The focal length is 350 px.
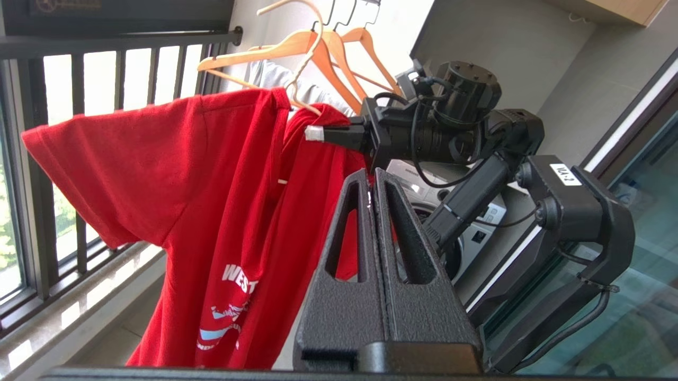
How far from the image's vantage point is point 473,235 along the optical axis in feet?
4.417

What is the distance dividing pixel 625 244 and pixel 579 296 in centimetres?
4.4

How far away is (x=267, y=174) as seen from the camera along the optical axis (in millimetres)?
326

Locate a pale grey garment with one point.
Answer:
(276,74)

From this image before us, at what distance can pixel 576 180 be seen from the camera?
218 millimetres

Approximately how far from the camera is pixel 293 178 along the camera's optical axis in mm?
339

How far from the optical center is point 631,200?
116.5 cm

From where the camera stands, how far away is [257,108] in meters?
0.311

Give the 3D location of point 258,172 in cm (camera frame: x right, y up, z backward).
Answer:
(-7.4, 2.2, -32.6)

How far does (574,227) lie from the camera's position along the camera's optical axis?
19.3 centimetres

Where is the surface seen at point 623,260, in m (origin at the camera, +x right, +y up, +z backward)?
(0.165, -0.037, -0.198)

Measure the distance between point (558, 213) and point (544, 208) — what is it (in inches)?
0.75

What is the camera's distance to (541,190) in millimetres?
229
